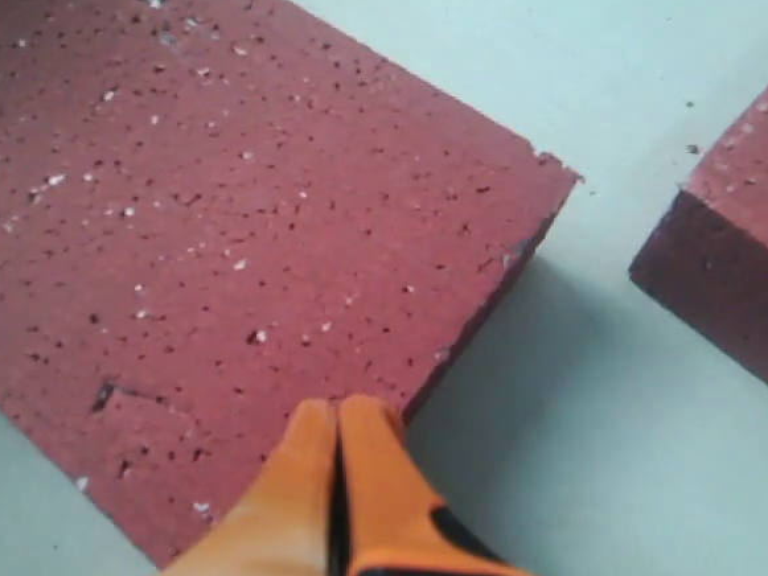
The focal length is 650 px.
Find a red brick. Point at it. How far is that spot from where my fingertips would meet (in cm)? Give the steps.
Where the fingertips would meet: pixel (341, 448), depth ~ 12.0 cm
Red brick: pixel (333, 219), depth ~ 12.9 cm
Ahead = object depth - fingertip depth = 12.9 - 12.0 = 0.9 cm
Right of the fingertips ~ -0.1 cm
Down from the fingertips ~ -4.3 cm
Total distance = sqrt(ahead**2 + right**2 + down**2) = sqrt(0.9**2 + (-0.1)**2 + (-4.3)**2) = 4.4 cm
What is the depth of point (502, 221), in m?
0.125
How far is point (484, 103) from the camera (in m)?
0.193
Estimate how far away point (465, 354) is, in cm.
16.8
